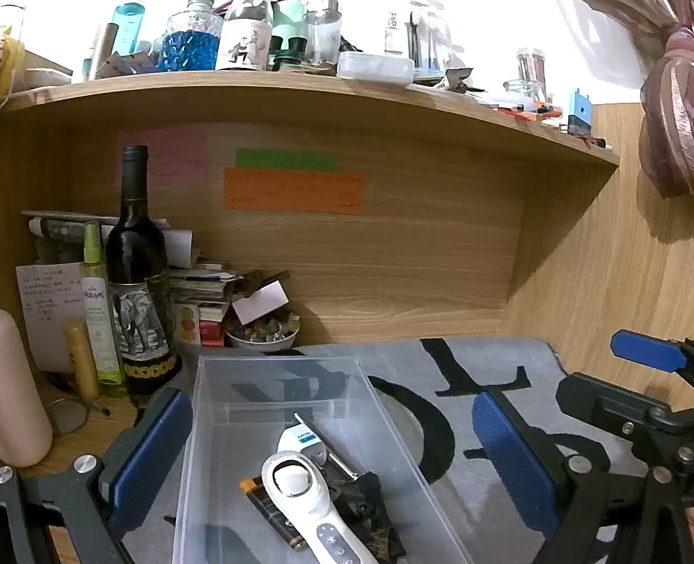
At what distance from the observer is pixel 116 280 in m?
0.285

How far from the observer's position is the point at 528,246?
57.5 centimetres

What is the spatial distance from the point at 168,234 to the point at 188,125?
0.619 feet

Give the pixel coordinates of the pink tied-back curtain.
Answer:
(684, 102)

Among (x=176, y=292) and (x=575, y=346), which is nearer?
(x=176, y=292)

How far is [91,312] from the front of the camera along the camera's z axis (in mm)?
308

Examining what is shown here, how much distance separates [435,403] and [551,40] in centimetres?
65.5

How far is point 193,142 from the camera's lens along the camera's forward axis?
433mm

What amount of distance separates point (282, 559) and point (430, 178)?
53.8 centimetres

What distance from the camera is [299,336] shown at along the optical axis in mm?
557

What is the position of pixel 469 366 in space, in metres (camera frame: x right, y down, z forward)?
(0.190, 0.129, 0.492)

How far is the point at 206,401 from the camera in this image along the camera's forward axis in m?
0.292

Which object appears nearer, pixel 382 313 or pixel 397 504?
pixel 397 504

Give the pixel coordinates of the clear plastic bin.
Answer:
(278,491)

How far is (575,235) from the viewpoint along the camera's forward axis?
45.7cm

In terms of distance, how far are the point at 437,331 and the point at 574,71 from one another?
1.775 ft

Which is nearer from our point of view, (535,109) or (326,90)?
(326,90)

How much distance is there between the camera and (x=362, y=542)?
7.74 inches

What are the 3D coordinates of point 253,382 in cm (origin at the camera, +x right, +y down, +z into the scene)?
(-9.5, 10.3, 33.1)

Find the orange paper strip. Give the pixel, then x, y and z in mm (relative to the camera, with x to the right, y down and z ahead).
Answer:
(292, 191), at (-79, -134, 491)
